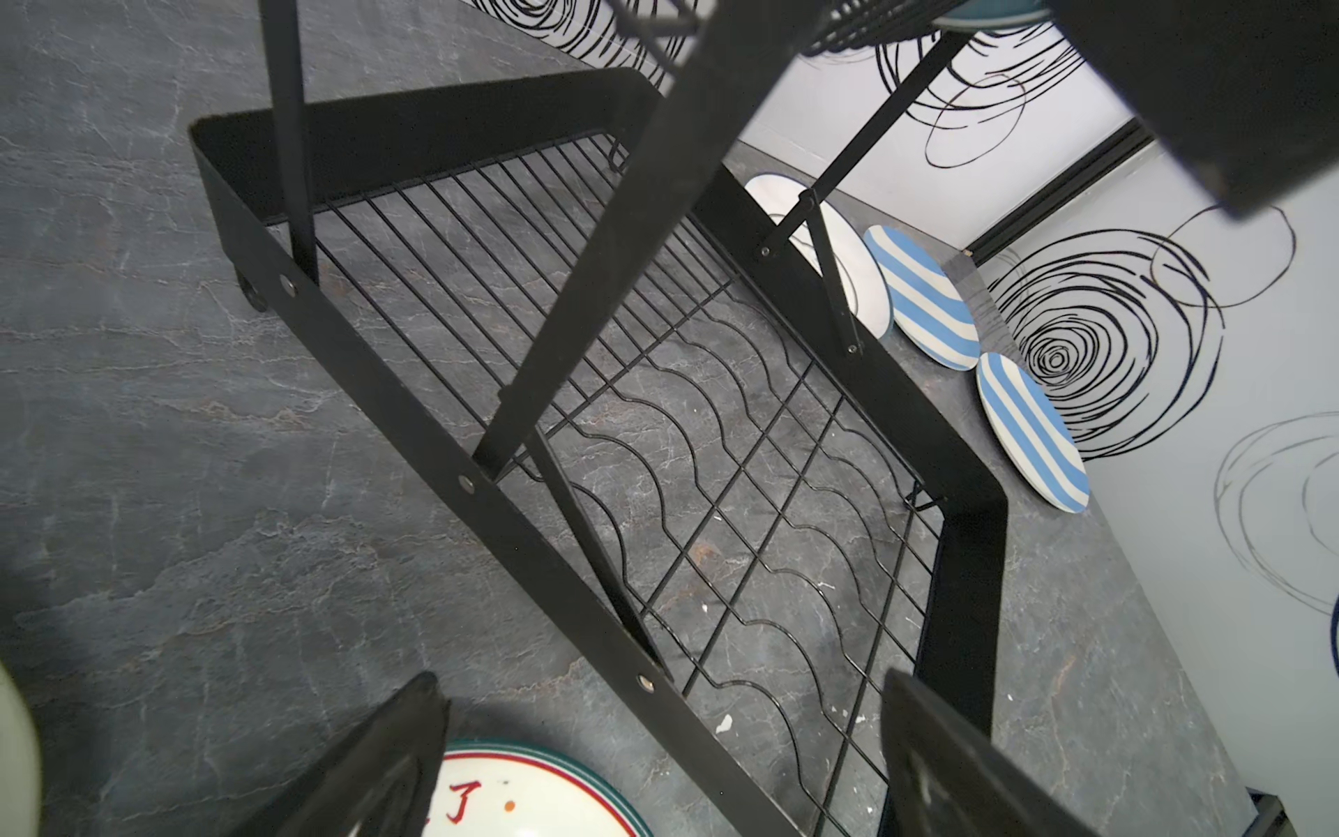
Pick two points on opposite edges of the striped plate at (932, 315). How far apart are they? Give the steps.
Physical span ≈ 20.0 cm
Edges: (873, 227), (967, 369)
Span in pixels = √((967 - 873)² + (369 - 227)²) = 170 px
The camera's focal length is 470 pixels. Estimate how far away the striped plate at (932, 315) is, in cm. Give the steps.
Distance from the camera = focal length · physical span / span in pixels = 470 · 20.0 / 170 = 55.3 cm
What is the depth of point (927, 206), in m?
0.718
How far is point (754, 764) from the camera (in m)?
0.240
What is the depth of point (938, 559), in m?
0.347
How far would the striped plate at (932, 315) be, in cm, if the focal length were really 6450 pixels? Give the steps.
Distance from the camera = focal length · physical span / span in pixels = 6450 · 20.0 / 170 = 758.8 cm
